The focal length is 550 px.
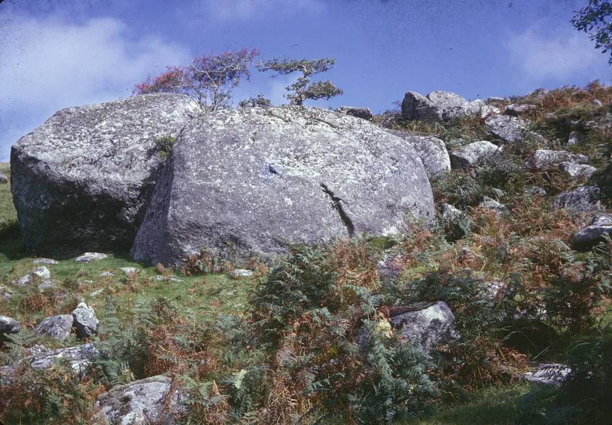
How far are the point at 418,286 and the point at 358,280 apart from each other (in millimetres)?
1558

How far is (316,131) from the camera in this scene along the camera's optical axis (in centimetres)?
1755

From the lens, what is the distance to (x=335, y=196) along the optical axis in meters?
15.9

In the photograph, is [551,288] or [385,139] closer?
[551,288]

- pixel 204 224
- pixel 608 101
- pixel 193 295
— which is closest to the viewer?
pixel 193 295

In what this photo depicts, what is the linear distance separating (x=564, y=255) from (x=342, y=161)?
8.00 metres

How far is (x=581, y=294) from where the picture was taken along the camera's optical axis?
882cm

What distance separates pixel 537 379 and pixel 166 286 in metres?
9.20

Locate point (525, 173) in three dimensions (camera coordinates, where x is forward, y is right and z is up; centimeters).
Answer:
(1869, 749, 133)

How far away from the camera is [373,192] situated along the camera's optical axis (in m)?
16.5

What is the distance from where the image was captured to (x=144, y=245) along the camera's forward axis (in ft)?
54.7

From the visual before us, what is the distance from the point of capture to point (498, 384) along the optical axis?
7.62 meters

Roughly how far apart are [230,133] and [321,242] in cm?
464

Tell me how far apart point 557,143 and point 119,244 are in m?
16.7

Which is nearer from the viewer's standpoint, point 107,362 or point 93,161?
point 107,362

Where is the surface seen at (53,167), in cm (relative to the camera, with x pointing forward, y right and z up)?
(1792, -826, 147)

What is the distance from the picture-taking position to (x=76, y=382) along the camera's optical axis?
26.1ft

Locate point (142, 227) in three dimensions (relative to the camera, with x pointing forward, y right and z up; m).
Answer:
(17.20, -5.12, -0.47)

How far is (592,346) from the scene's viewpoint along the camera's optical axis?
20.6 ft

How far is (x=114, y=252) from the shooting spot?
18.2 m

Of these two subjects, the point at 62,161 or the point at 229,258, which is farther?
the point at 62,161

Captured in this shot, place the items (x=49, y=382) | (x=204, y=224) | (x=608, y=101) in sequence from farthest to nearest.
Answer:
1. (x=608, y=101)
2. (x=204, y=224)
3. (x=49, y=382)

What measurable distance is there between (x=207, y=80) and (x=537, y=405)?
3140 cm
